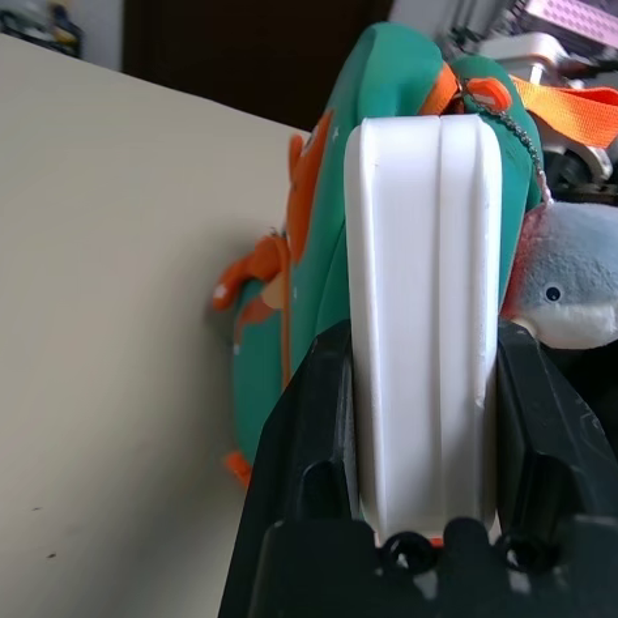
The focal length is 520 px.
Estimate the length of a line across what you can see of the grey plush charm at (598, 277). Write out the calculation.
True span: about 6.3 cm
Opposite edges: (581, 348), (615, 207)
Span in the image = sqrt((615 - 581)^2 + (348 - 207)^2) = 145 px
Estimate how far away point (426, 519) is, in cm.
10.2
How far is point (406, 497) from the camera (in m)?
0.101
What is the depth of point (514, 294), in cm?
21.3
